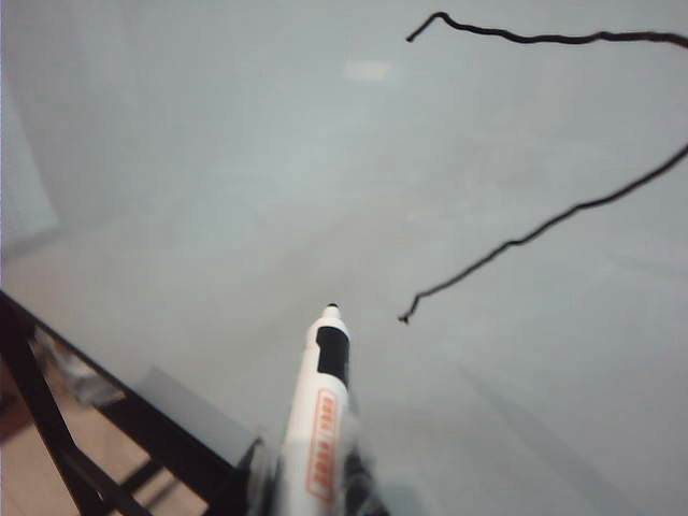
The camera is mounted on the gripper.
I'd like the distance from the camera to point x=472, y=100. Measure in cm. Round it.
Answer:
21 cm or so.
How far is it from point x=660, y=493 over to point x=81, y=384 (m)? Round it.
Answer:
Roughly 1.50 m in a straight line.
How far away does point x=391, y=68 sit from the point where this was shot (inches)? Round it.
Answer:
Maybe 9 in.
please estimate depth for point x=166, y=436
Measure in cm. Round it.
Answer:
Estimated at 49 cm.
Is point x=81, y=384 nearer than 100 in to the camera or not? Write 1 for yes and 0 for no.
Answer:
1
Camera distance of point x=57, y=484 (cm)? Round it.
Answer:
116 cm from the camera.
